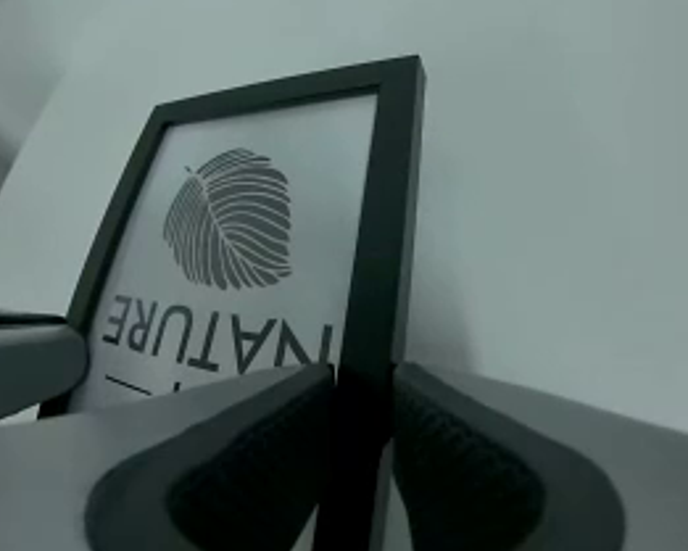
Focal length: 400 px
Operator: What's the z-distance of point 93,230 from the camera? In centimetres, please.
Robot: 25.9 centimetres from the camera.
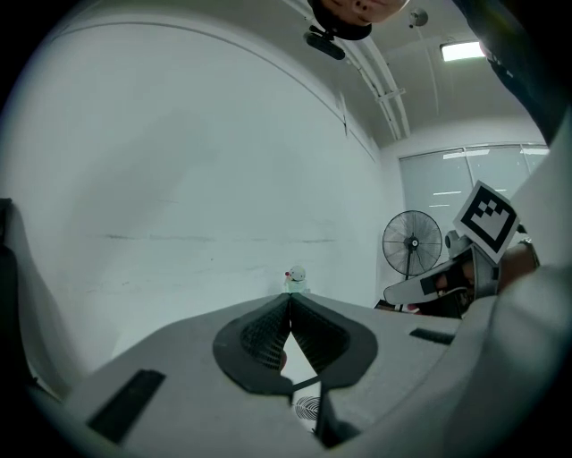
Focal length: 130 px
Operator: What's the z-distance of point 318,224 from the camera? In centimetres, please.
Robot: 74.3 centimetres from the camera.
